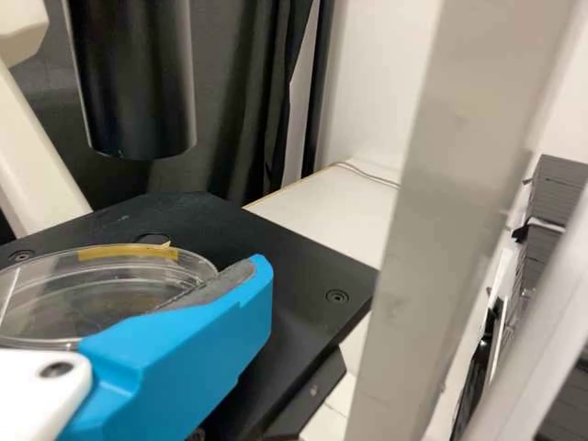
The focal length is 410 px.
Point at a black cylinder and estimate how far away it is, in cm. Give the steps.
Position in the image: (132, 82)
Edge pixels: (78, 82), (193, 76)
Apparent span = sqrt((193 - 78)**2 + (82 - 76)**2) = 115 px
Physical span ~ 4.2 cm
Depth = focal length * physical span / apparent span = 410 * 4.2 / 115 = 15.0 cm
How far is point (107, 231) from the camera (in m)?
0.245
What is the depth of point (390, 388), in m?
0.127
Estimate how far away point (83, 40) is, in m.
0.144
